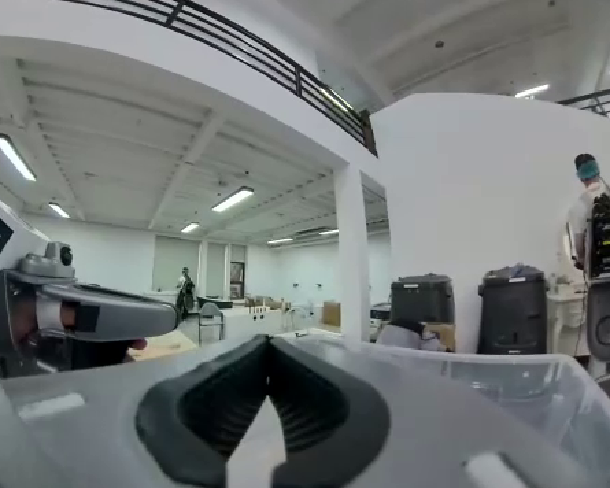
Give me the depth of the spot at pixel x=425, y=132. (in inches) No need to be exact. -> 97in
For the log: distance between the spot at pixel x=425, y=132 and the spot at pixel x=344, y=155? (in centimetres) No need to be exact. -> 135cm
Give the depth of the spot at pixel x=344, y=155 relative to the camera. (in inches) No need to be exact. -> 86in
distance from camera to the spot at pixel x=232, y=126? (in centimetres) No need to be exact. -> 182cm
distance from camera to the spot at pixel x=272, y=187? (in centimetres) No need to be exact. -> 328cm
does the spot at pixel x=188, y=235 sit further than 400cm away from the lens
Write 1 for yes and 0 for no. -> 1
